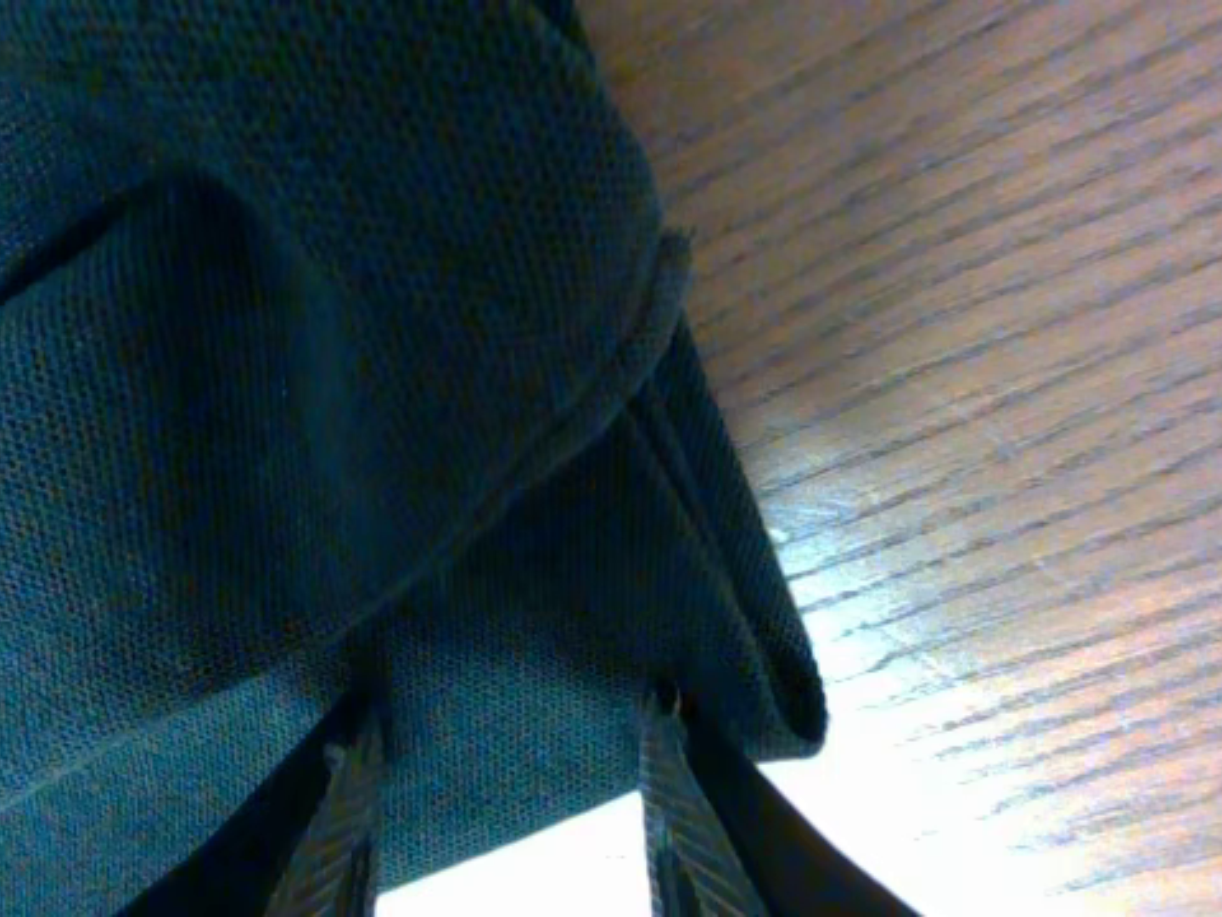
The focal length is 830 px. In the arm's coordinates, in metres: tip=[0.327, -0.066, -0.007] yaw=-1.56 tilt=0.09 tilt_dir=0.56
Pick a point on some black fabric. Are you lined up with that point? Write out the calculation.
Black fabric: pixel (212, 429)
Where the gripper would land: (505, 754)
Offset right in the picture ≈ -0.030 m
Offset up in the picture ≈ 0.039 m
Picture right, in the arm's axes = (cos(yaw), sin(yaw)) = (cos(-1.56), sin(-1.56)) = (0.011, -1.000)
Picture up, in the arm's axes = (-sin(yaw), cos(yaw)) = (1.000, 0.011)
Move = offset right × picture right + offset up × picture up = -0.030 × (0.011, -1.000) + 0.039 × (1.000, 0.011) = (0.039, 0.030) m
Goal = tip + move = (0.327, -0.066) + (0.039, 0.030) = (0.366, -0.036) m
Distance to move = √(0.039² + 0.030²) = 0.049 m
Lined up (within 0.02 m)? 0.049 ≥ 0.02, so no
